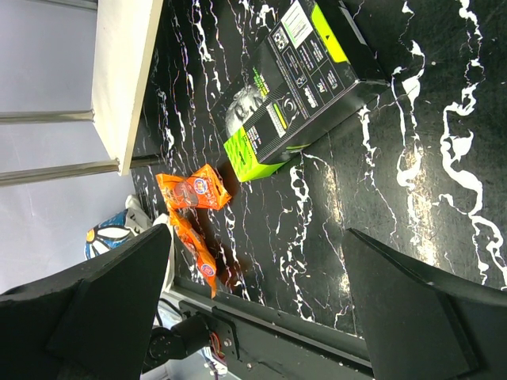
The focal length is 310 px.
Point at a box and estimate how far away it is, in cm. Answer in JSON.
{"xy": [314, 71], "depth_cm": 26.1}
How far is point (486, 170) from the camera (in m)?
0.231
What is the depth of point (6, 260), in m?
0.645
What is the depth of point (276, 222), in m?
0.415
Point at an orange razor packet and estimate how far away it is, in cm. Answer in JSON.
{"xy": [192, 241], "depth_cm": 55.3}
